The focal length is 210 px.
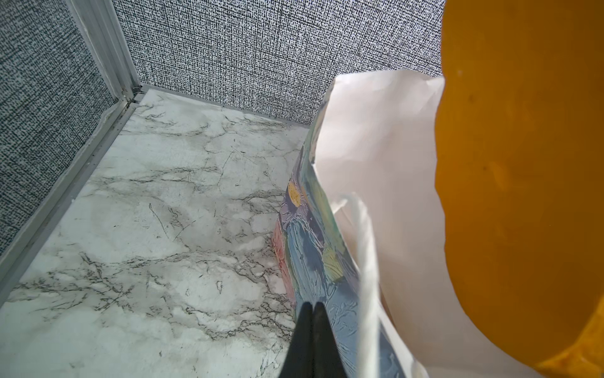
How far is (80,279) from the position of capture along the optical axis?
0.239 metres

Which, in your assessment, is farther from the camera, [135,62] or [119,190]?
[135,62]

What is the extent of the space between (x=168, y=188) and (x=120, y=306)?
0.151 metres

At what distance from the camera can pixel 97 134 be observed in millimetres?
370

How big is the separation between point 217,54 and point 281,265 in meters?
0.385

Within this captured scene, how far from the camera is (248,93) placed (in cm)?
46.5

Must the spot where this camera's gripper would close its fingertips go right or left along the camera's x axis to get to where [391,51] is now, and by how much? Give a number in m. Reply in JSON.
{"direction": "right", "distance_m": 0.163}

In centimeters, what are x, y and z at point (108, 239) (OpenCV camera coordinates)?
(-25.3, 5.7, 26.6)

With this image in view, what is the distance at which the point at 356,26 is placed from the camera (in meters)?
0.373

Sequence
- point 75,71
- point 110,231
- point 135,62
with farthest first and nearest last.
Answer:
point 135,62 > point 75,71 > point 110,231

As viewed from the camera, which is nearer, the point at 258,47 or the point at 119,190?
the point at 119,190

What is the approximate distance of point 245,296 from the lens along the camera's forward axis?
28.0 centimetres

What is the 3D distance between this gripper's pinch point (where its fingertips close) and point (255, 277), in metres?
0.223

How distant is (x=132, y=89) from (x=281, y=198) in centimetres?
36.9

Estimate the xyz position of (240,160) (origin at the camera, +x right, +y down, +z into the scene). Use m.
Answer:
(-0.124, -0.054, 0.391)

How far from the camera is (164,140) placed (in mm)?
364

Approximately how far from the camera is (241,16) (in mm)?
362

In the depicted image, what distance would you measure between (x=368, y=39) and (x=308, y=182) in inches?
15.57

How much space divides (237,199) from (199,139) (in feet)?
0.450

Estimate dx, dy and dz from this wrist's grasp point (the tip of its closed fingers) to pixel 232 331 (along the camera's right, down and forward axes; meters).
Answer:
(-0.090, 0.110, 0.163)

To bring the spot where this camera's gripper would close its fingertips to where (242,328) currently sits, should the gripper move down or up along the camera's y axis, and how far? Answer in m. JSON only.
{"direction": "down", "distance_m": 0.108}

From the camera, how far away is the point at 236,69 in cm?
42.6

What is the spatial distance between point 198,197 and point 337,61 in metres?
0.352

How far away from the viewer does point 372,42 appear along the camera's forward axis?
1.291ft

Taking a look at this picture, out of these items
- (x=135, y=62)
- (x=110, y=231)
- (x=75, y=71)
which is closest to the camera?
(x=110, y=231)

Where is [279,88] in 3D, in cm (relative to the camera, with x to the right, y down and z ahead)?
(-6.0, -20.9, 45.8)
